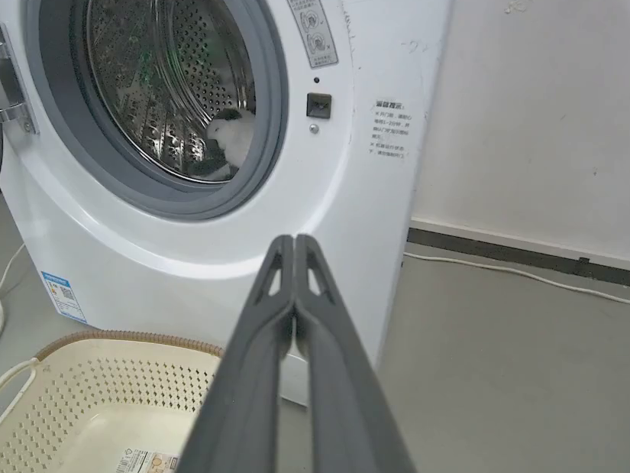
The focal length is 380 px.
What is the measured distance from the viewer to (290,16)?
0.335 metres

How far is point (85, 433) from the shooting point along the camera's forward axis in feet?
1.790

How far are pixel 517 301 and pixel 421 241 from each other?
0.258 metres

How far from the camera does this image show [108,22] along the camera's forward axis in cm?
51.0

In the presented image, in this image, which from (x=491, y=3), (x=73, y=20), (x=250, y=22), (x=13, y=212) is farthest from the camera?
(x=491, y=3)

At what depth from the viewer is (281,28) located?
0.343 meters

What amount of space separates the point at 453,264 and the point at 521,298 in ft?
0.547

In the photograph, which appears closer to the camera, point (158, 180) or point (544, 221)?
point (158, 180)

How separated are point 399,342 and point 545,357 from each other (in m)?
0.272

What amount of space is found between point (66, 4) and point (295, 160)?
0.355 m

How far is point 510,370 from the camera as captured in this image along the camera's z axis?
701 mm

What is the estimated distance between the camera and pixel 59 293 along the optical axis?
669 millimetres

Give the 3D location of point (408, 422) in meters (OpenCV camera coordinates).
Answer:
(0.154, 0.302, 0.610)

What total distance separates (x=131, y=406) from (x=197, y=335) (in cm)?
16.2

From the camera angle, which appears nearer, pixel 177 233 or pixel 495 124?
pixel 177 233

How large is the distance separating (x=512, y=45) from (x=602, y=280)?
0.555m

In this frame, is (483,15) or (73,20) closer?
(73,20)

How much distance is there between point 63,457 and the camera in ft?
1.683

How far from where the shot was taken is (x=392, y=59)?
1.014 feet

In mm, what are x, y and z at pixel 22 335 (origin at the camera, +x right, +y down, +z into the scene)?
(-594, 201, 711)

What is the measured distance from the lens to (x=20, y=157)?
522 millimetres

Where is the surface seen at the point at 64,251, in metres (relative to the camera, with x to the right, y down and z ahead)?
(-0.415, 0.024, 0.597)

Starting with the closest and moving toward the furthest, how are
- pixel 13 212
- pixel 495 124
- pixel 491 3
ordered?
pixel 13 212 < pixel 491 3 < pixel 495 124
